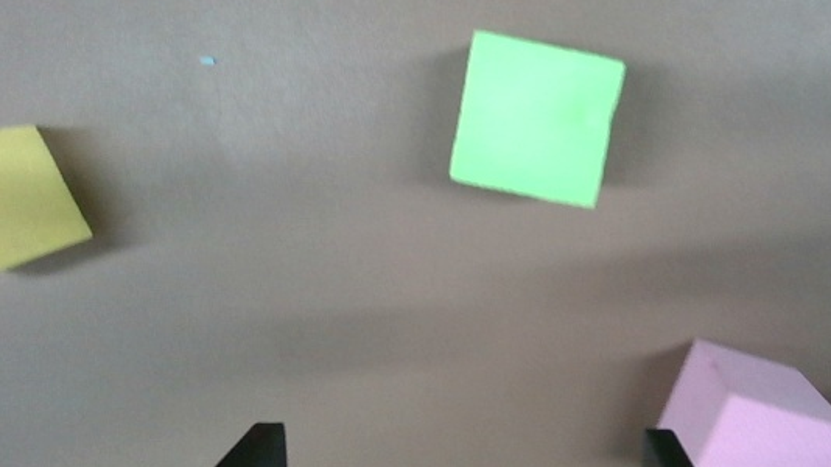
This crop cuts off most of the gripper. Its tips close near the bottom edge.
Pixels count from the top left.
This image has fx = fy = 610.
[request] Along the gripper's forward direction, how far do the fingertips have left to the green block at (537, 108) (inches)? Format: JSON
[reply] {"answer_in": 3.3}
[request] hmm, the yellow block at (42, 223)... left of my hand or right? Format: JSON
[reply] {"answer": "left"}
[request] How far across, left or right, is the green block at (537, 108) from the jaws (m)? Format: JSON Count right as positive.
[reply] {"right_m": 0.024}
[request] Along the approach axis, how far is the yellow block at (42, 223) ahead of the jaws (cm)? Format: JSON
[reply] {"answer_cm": 13.8}
